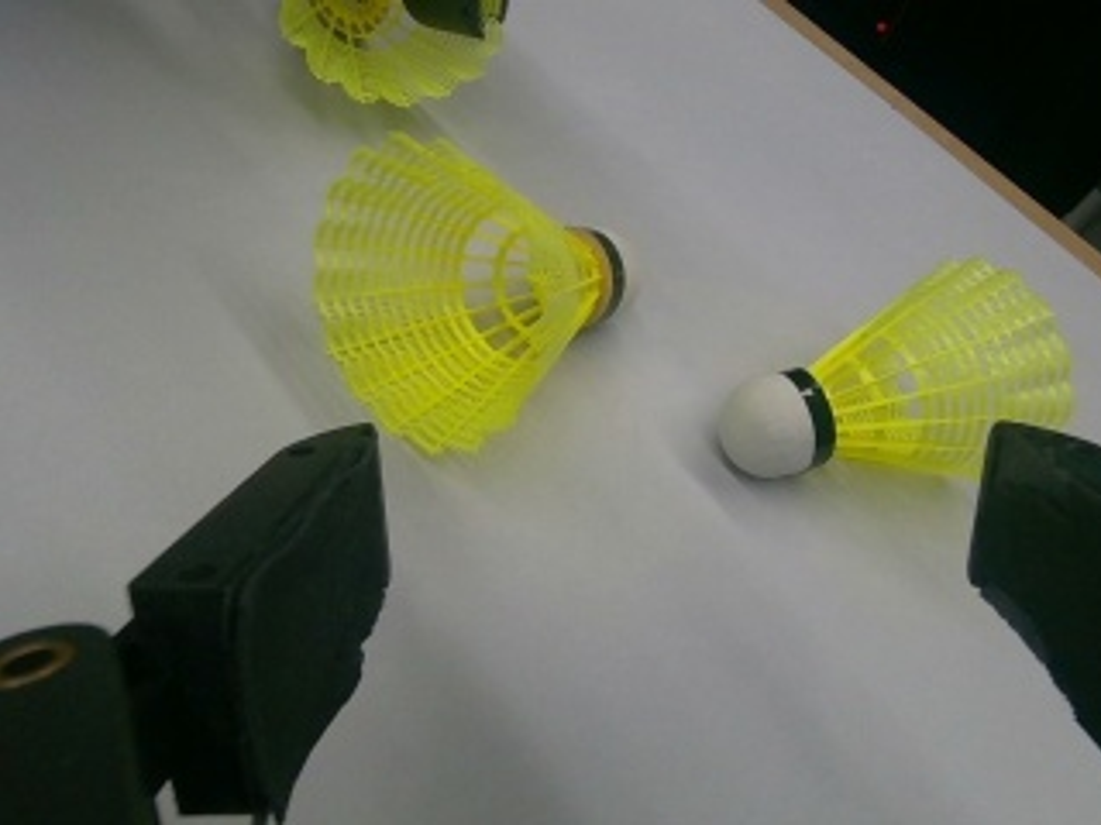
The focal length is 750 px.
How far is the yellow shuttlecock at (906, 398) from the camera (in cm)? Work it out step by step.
True size ≈ 8.0 cm
Opposite edges: (767, 477), (1052, 317)
Size in the image = √((1052 - 767)² + (477 - 317)²) = 327 px
Depth = focal length · true size / size in the image = 750 · 8.0 / 327 = 18.3 cm
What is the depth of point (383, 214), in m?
0.166
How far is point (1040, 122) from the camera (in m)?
1.545
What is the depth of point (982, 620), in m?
0.197
